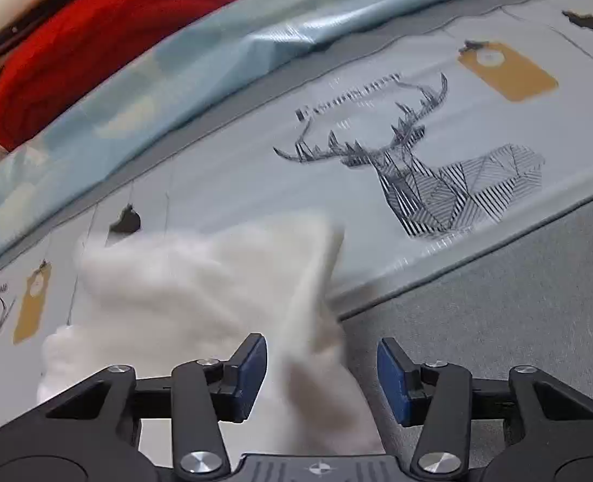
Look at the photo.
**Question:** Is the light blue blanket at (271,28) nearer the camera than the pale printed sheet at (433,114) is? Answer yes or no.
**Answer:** no

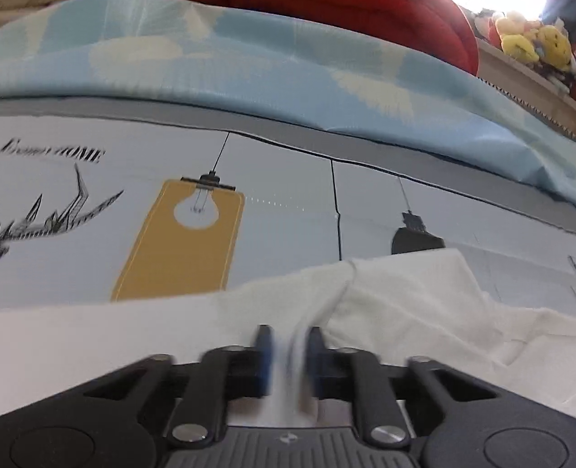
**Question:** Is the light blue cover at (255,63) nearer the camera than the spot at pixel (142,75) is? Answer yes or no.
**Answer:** no

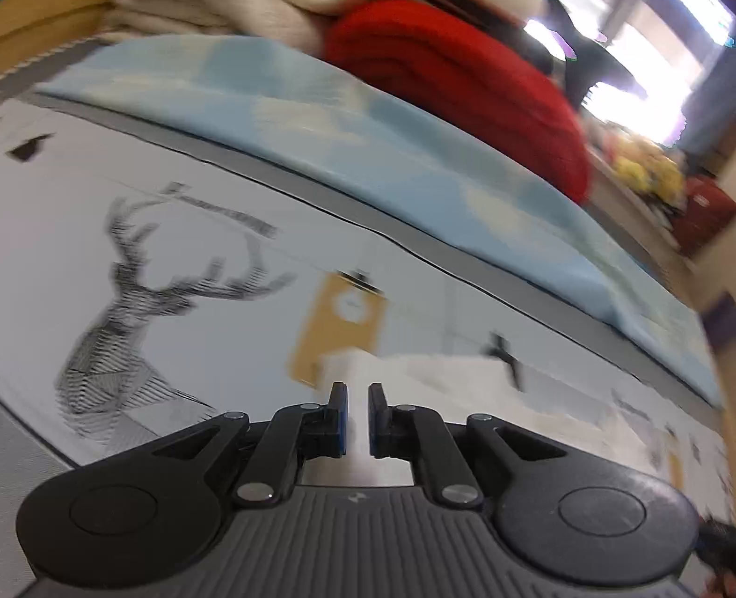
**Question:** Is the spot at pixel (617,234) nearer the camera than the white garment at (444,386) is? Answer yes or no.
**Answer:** no

